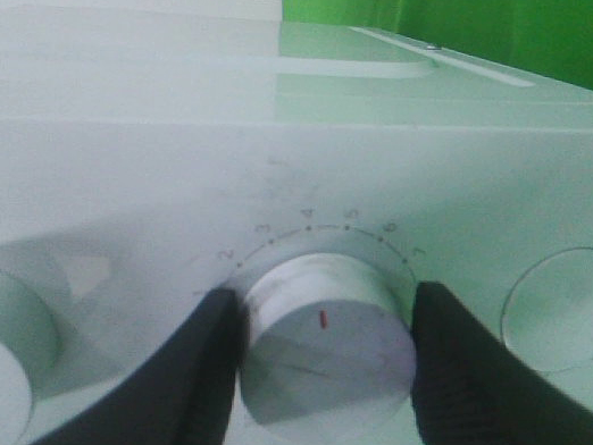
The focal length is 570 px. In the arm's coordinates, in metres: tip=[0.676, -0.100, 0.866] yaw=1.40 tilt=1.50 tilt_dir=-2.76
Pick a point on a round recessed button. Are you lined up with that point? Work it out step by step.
Round recessed button: pixel (568, 307)
Going straight down, the gripper lands at: (319, 332)
Error right in the image ≈ -0.003 m
Error up in the image ≈ 0.011 m
Image right, in the arm's axes = (cos(yaw), sin(yaw)) = (cos(1.40), sin(1.40)) = (0.170, 0.985)
Image up, in the arm's axes = (-sin(yaw), cos(yaw)) = (-0.985, 0.170)
Move = error right × image right + error up × image up = -0.003 × (0.170, 0.985) + 0.011 × (-0.985, 0.170) = (-0.011, -0.001) m
Goal = tip + move = (0.676, -0.100) + (-0.011, -0.001) = (0.665, -0.101) m
Length of the move = √((-0.011)² + (-0.001)²) = 0.011 m
Lined up (within 0.02 m)? 0.011 < 0.02, so yes
